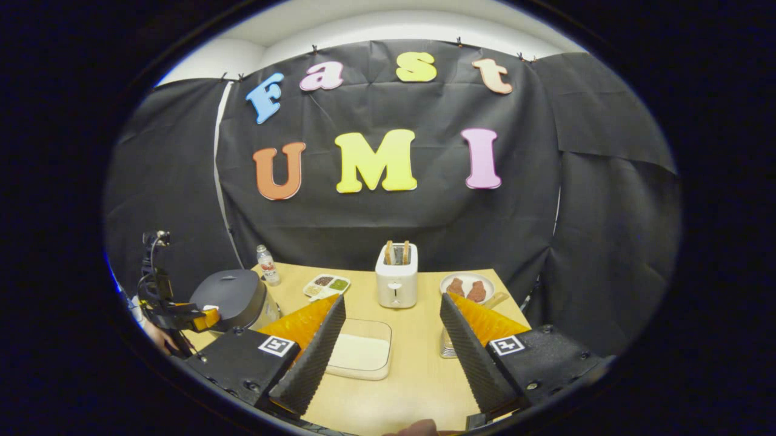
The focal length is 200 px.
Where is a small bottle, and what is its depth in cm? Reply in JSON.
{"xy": [267, 265], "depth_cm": 64.2}
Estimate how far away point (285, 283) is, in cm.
71.2
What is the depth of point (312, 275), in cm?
78.2
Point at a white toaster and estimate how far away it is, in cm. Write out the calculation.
Location: (396, 275)
Edge pixels: (375, 273), (416, 275)
Size in pixels = √((416 − 375)² + (275 − 273)²) = 41 px
Physical size ≈ 11.8 cm
Depth = focal length × physical size ÷ size in pixels = 200 × 11.8 ÷ 41 = 57.6 cm
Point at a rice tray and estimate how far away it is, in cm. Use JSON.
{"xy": [361, 351], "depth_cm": 37.9}
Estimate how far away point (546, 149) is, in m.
0.70
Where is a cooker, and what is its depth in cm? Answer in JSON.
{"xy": [233, 298], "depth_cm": 32.3}
